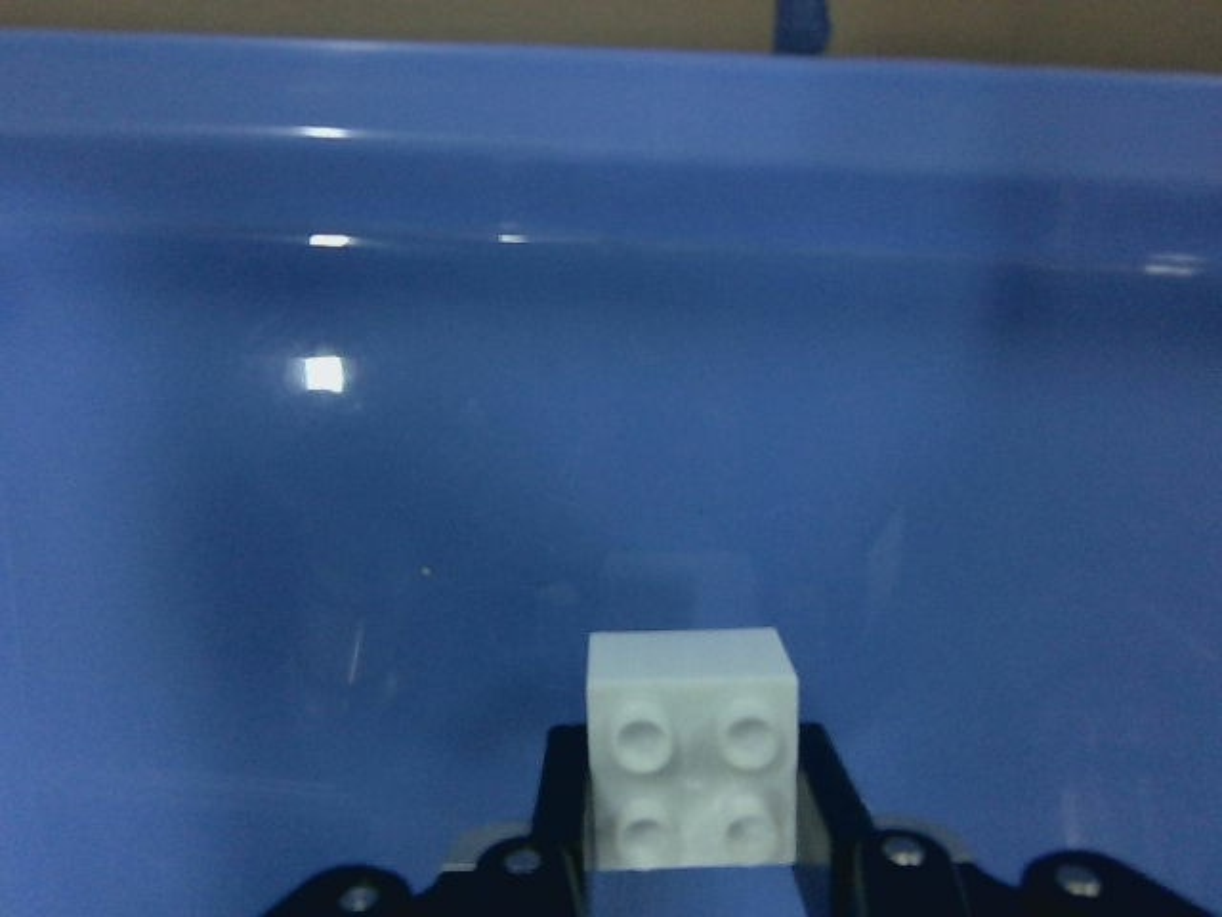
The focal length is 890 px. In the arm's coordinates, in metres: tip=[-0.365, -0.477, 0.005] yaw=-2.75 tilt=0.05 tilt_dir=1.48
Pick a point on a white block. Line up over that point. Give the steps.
White block: pixel (690, 707)
Where the gripper would land: (684, 779)
Error right in the picture ≈ 0.000 m
Error up in the picture ≈ 0.021 m
Picture right, in the arm's axes = (cos(yaw), sin(yaw)) = (cos(-2.75), sin(-2.75)) = (-0.924, -0.382)
Picture up, in the arm's axes = (-sin(yaw), cos(yaw)) = (0.382, -0.924)
Move = error right × picture right + error up × picture up = 0.000 × (-0.924, -0.382) + 0.021 × (0.382, -0.924) = (0.008, -0.019) m
Target = tip + move = (-0.365, -0.477) + (0.008, -0.019) = (-0.357, -0.496) m
Length of the move = √(0.008² + (-0.019)²) = 0.021 m
Lined up before moving (within 0.02 m)? 0.021 ≥ 0.02, so no
